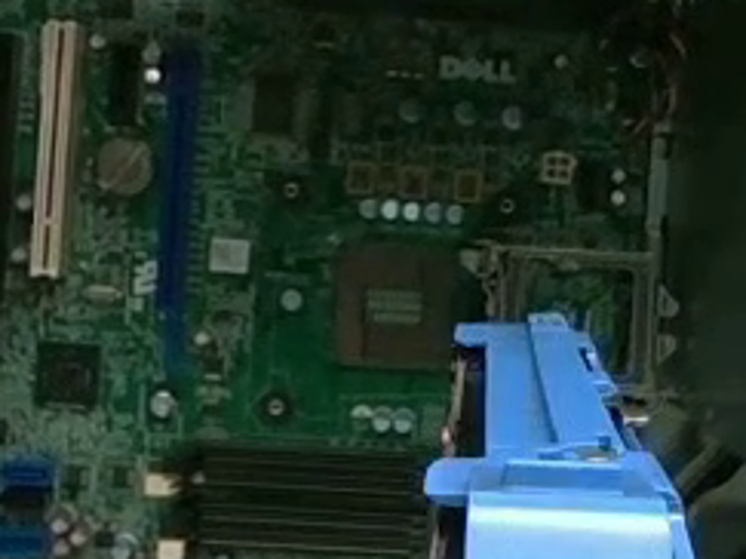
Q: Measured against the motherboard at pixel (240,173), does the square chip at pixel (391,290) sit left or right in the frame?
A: right
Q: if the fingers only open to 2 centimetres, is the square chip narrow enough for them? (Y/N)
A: N
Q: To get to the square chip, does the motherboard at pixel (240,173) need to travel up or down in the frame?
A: down
